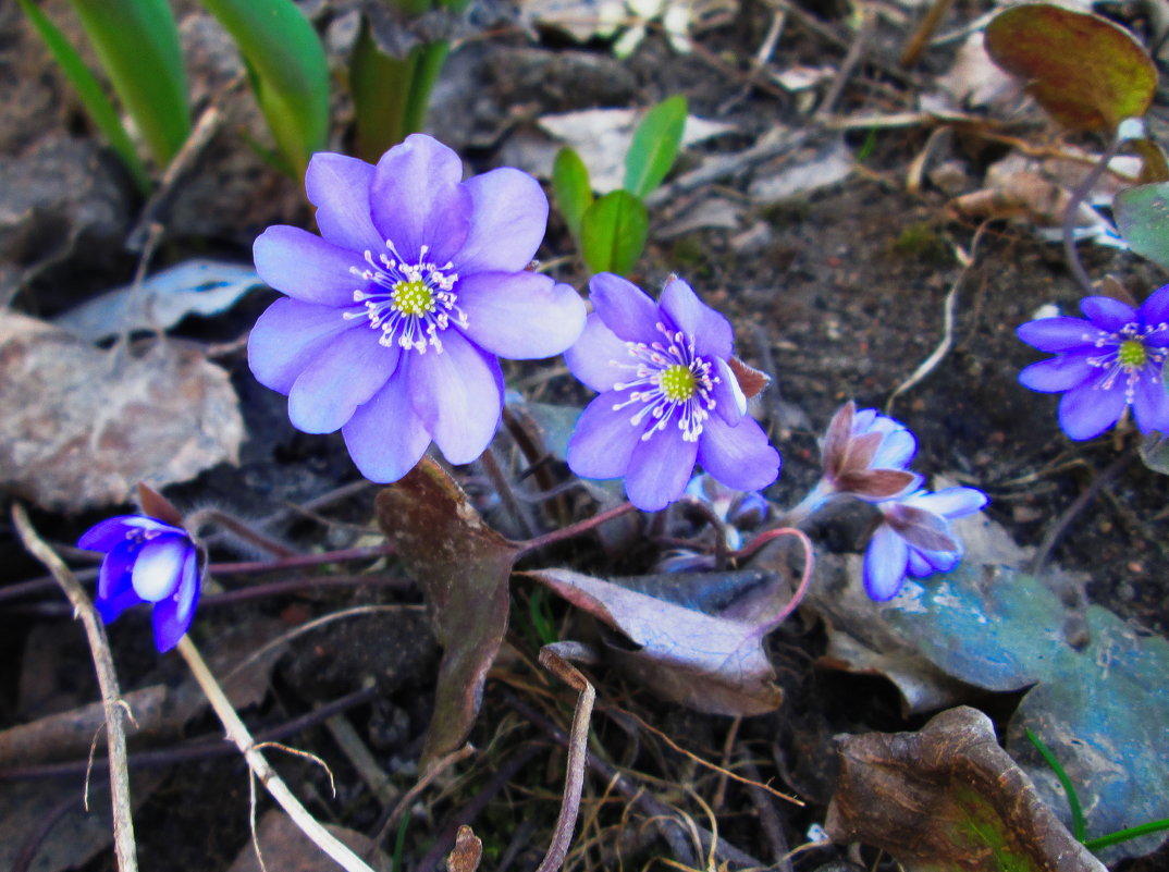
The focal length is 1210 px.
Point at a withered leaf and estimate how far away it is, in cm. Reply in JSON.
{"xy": [452, 588], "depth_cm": 11.9}
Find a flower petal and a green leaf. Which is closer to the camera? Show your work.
Flower petal: pixel (457, 396), depth ≈ 10.5 cm
Green leaf: pixel (654, 145), depth ≈ 15.5 cm
Comparison: 10.5 < 15.5
Closer to the camera: flower petal
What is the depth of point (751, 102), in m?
0.184
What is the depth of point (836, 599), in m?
0.125
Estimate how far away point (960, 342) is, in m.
0.146
